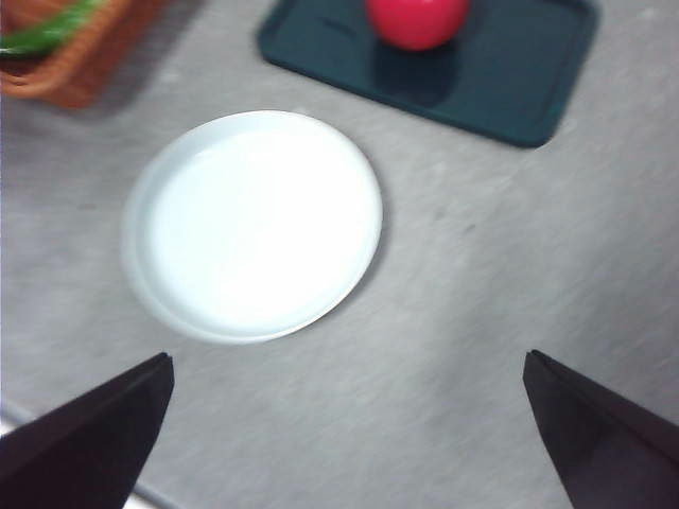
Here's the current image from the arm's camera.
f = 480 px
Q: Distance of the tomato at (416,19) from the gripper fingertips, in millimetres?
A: About 315 millimetres.
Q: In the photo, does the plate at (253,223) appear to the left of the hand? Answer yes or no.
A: Yes.
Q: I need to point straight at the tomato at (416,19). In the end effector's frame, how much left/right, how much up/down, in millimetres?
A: Right: 51 millimetres, up: 105 millimetres.
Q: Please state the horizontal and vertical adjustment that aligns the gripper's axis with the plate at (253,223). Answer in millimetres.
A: Left: 72 millimetres, down: 38 millimetres.
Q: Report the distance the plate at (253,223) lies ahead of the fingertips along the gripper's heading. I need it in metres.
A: About 0.241 metres.
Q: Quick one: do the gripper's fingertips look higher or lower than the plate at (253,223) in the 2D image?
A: Lower.
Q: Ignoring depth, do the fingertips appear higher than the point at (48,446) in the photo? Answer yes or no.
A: Yes.
